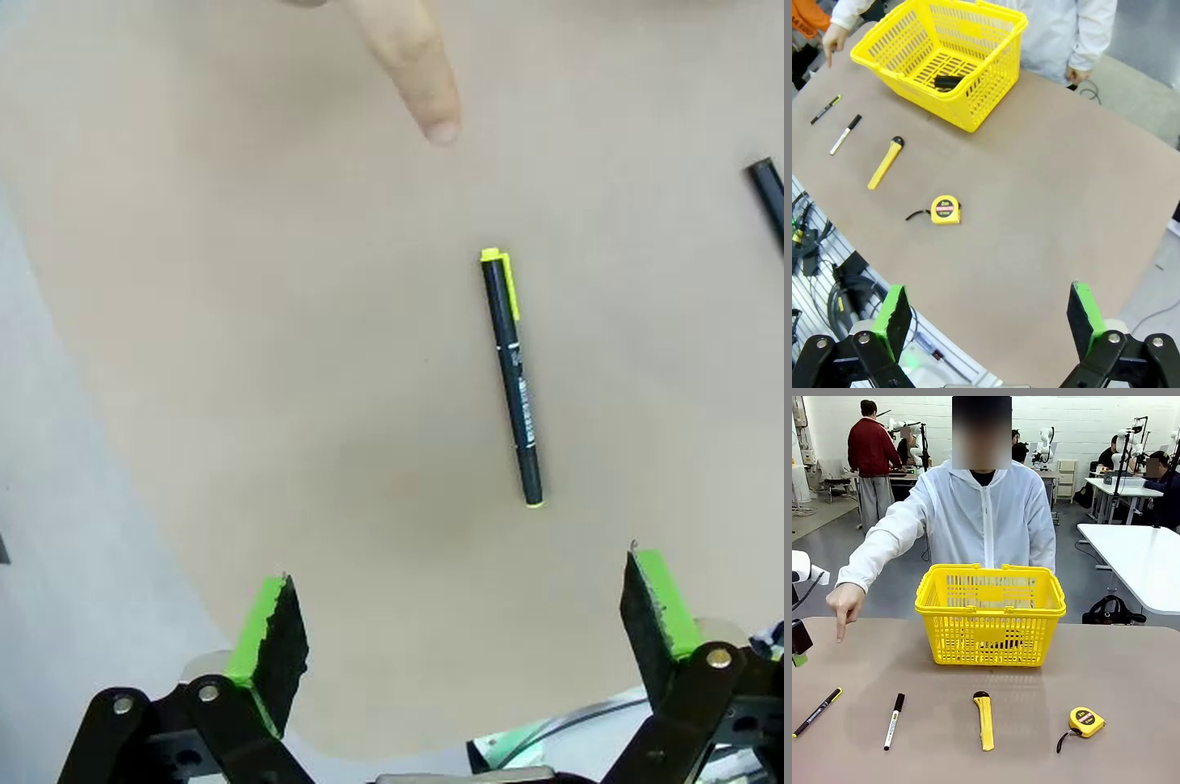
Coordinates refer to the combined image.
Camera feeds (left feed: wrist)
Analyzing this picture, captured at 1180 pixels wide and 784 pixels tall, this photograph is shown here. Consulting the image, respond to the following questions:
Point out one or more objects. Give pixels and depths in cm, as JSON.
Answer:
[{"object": "yellow-tipped black pen", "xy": [514, 376], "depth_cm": 28.3}]

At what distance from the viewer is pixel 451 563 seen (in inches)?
12.68

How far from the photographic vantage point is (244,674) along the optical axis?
10.2cm

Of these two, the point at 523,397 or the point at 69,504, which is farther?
the point at 69,504

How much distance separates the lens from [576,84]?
25.4 centimetres

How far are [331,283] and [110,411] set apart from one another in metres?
0.166

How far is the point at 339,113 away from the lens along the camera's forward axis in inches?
10.98

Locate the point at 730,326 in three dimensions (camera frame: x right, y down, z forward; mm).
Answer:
(172, -34, 266)

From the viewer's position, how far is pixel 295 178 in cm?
29.1

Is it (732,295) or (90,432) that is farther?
(90,432)

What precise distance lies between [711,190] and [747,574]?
21.8 cm

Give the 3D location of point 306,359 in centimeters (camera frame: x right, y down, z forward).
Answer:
(-4.6, -1.7, 31.1)

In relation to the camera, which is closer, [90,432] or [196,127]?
[196,127]

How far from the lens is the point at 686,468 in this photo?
286mm

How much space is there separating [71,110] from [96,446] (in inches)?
48.91

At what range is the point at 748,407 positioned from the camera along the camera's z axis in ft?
0.895

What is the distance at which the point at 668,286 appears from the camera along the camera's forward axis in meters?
0.268

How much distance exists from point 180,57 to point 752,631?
19.06 inches
